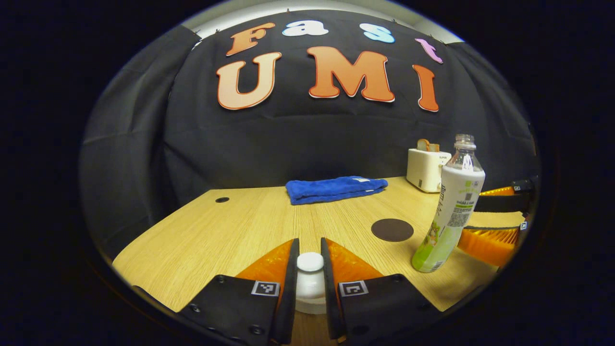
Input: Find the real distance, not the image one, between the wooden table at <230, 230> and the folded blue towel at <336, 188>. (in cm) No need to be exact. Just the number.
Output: 37
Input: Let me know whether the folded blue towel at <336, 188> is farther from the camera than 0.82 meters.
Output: No.
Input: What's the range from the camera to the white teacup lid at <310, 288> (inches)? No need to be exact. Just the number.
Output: 3
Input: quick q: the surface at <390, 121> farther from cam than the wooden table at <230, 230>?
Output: Yes.
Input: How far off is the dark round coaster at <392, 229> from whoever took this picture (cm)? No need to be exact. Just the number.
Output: 30
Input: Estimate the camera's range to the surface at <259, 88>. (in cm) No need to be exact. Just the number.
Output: 54
